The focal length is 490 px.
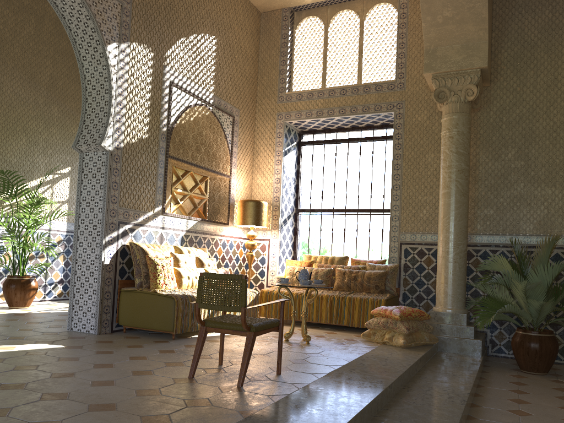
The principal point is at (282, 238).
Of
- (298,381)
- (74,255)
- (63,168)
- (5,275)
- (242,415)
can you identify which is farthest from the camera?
(63,168)

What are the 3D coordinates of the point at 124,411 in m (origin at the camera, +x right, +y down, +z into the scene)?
(-1.37, 1.51, 4.24)

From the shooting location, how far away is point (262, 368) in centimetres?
623

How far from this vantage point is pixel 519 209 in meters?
10.0

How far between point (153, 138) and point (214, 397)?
19.6ft

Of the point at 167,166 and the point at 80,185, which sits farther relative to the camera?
the point at 167,166

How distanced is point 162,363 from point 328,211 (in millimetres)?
7566

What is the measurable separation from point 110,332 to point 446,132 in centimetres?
751

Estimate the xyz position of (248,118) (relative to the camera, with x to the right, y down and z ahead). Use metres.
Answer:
(-0.86, -3.11, 12.56)

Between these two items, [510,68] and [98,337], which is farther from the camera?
[510,68]

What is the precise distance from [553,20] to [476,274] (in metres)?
5.44

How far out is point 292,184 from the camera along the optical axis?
13027 millimetres

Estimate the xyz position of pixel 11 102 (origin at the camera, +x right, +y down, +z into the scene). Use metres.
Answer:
(-6.71, -3.38, 12.08)

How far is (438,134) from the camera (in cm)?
1084

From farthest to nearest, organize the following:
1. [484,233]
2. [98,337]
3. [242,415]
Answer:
[484,233]
[98,337]
[242,415]

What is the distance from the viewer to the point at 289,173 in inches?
506

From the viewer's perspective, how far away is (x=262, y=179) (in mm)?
12679

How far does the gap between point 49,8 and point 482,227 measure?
484 inches

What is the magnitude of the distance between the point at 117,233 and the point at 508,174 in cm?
786

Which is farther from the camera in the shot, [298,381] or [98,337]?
[98,337]

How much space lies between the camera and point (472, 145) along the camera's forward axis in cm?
1051

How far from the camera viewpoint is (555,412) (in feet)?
20.4

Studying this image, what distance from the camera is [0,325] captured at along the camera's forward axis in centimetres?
868
